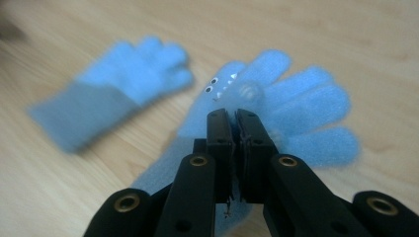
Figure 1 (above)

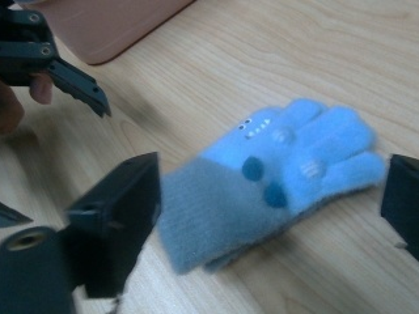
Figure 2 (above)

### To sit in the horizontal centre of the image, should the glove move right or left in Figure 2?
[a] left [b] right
a

